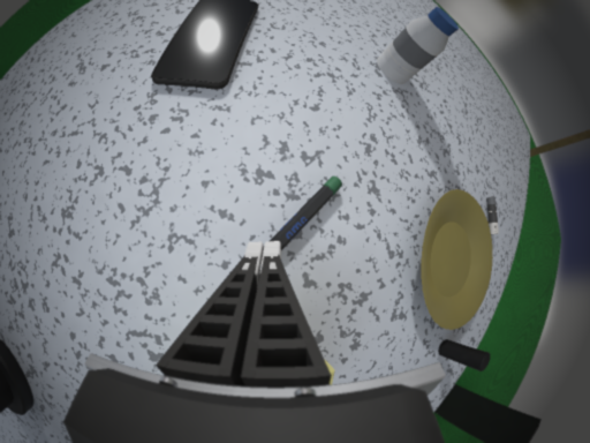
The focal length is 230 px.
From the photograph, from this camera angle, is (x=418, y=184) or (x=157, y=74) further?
(x=418, y=184)

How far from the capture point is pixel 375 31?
0.219 meters

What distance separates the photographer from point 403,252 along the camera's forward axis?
0.608 ft

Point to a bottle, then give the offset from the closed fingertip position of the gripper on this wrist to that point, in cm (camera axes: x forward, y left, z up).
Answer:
(416, 45), offset (2.7, -13.4, 18.5)

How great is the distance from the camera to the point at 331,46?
0.630 feet

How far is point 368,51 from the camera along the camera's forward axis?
20.7 centimetres

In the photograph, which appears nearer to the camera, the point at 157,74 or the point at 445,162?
the point at 157,74

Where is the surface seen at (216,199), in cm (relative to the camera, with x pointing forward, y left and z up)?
(14.8, 5.3, 1.5)

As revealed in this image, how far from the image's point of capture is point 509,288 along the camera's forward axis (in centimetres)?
148.8

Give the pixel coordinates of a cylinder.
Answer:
(464, 354)

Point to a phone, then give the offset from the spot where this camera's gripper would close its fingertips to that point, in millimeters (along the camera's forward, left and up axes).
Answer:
[206, 45], offset (21, 59, 168)

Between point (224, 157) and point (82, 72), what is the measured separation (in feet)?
0.616

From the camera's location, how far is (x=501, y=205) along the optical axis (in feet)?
0.838

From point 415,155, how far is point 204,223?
0.662ft

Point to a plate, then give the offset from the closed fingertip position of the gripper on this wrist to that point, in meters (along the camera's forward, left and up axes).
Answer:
(455, 260), offset (0.074, -0.188, -0.025)

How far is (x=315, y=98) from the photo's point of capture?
0.177 metres

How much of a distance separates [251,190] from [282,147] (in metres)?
0.041

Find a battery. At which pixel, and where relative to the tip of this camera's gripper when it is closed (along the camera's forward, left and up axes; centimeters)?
(492, 215), offset (9.9, -27.9, 2.5)

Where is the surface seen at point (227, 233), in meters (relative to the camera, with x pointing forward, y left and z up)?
(0.147, 0.045, -0.008)

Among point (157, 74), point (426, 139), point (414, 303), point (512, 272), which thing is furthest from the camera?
point (512, 272)

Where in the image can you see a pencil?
(307, 211)

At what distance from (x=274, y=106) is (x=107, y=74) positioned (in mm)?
163

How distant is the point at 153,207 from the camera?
135 millimetres
